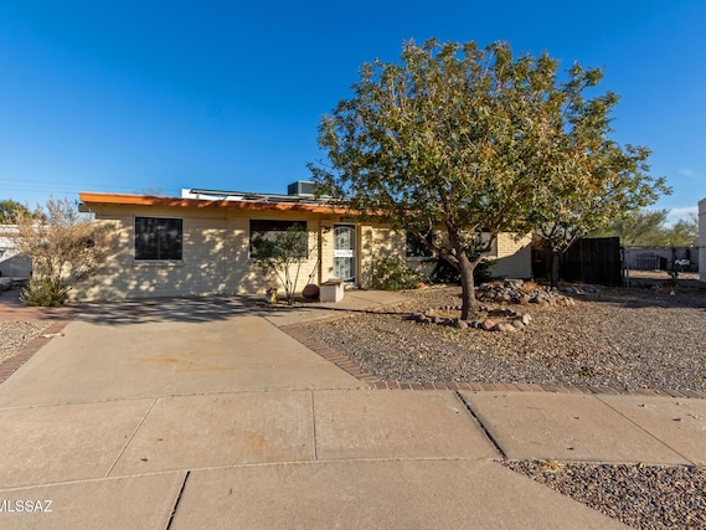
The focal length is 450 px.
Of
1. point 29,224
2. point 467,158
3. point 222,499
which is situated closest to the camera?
point 222,499

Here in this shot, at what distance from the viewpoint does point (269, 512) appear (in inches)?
99.8

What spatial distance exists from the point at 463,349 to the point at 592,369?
157 cm

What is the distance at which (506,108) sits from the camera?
717cm

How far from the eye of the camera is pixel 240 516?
2481 millimetres

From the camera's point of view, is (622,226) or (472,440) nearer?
(472,440)

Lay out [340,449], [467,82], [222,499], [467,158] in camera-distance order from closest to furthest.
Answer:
1. [222,499]
2. [340,449]
3. [467,158]
4. [467,82]

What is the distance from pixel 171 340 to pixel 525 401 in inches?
199

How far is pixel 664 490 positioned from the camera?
2809mm

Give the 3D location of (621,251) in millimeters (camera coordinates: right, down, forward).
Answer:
(8916, -454, 15151)

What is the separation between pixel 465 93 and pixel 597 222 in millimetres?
3189

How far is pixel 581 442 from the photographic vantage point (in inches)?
136

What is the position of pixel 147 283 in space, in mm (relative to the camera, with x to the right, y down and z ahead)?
(-5620, 508, 12078)

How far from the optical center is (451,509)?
8.47 feet

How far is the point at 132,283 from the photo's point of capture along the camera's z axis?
12.0 meters

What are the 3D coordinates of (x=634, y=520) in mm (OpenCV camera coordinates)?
(1553, 1412, 2513)

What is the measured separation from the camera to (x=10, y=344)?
21.2ft

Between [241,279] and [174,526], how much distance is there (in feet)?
35.9

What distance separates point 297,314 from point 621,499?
7276mm

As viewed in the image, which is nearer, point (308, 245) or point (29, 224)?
point (29, 224)

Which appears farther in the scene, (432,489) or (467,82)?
(467,82)

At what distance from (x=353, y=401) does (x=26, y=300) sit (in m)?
10.2

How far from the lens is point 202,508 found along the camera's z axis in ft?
8.42
